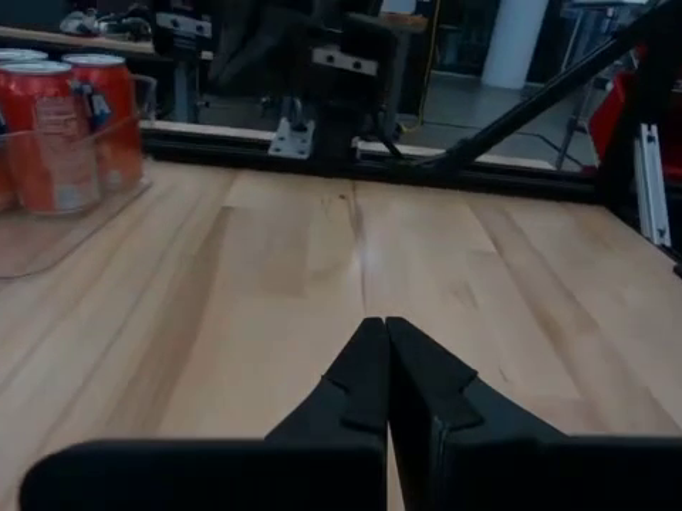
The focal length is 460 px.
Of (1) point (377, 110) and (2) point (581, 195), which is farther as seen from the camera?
(2) point (581, 195)

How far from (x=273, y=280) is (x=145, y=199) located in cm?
19.3

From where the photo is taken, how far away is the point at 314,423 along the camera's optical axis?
6.0cm

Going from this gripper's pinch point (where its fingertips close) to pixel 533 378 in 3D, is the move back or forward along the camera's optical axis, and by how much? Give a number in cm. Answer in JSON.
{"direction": "forward", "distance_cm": 18.9}

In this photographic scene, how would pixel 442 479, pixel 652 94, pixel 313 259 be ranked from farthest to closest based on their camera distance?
pixel 652 94 > pixel 313 259 > pixel 442 479

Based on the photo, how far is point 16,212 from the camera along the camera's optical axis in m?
0.406

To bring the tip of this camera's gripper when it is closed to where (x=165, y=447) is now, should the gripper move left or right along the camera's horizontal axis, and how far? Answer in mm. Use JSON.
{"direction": "left", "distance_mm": 22}

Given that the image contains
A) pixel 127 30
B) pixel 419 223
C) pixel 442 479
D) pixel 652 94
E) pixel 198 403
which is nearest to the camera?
pixel 442 479

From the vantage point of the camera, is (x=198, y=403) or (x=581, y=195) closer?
(x=198, y=403)

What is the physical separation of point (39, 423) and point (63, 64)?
1.030 feet

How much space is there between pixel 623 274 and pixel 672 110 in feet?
4.177

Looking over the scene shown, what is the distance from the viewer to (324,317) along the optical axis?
1.083 ft

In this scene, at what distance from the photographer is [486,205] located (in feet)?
1.862

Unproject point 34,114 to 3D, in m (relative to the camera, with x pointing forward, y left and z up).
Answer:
(0.359, 0.242, 0.112)

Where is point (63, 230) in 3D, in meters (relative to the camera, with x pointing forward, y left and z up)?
(0.388, 0.237, 0.021)

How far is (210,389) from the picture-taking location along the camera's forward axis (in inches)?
10.16

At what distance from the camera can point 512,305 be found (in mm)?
373

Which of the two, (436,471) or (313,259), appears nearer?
(436,471)

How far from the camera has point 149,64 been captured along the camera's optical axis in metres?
2.385

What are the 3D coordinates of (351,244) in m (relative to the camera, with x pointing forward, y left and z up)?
(0.434, -0.010, 0.010)

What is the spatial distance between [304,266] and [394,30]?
19.2 centimetres

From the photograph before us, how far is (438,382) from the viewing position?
72 mm

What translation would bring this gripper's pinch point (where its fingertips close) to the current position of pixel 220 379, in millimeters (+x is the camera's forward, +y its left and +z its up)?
(156, 79, -52)

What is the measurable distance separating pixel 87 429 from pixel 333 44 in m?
0.286

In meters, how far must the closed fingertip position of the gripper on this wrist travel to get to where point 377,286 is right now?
0.267

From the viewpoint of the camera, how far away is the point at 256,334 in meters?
0.305

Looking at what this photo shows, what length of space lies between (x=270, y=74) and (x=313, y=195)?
22.0 centimetres
